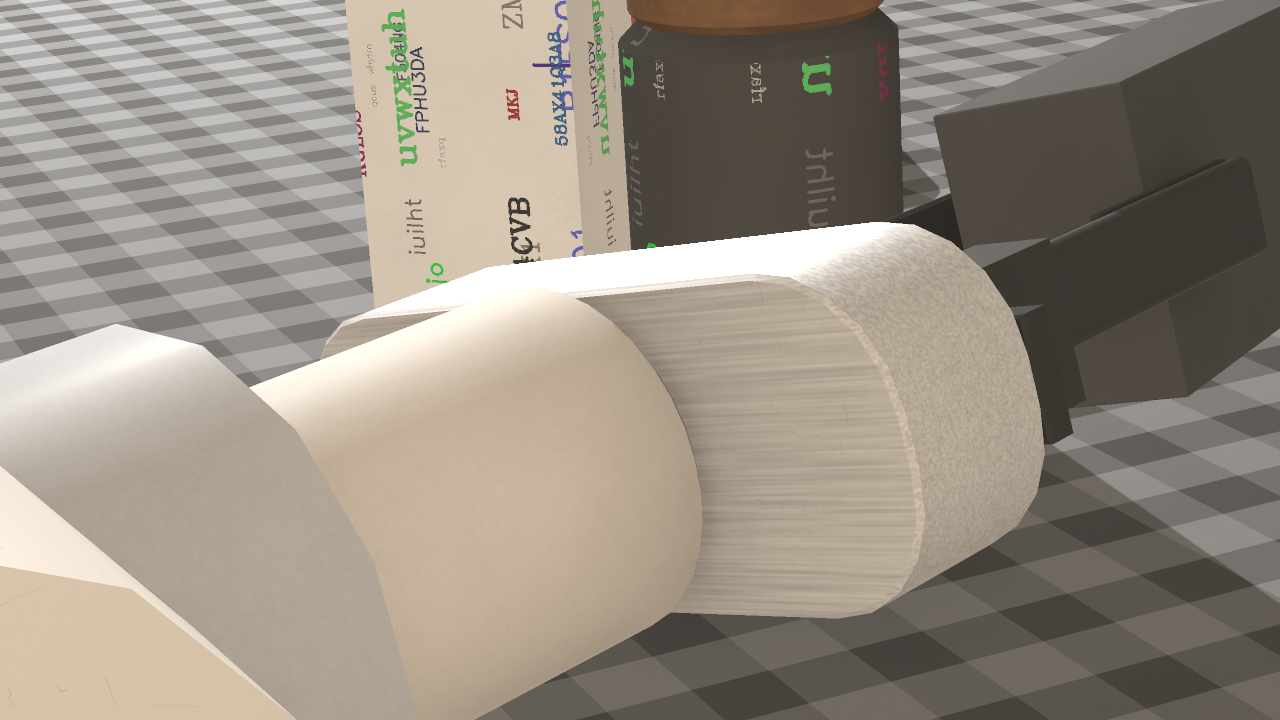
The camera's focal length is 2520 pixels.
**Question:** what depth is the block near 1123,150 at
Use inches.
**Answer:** 17.3 inches

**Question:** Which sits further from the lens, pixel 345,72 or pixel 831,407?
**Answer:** pixel 345,72

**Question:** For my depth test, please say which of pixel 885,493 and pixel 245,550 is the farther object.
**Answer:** pixel 885,493

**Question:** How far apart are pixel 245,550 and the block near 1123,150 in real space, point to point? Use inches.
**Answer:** 8.0 inches

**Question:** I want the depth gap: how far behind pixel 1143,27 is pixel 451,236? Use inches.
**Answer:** 3.8 inches

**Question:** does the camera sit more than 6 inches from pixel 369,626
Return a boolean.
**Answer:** true

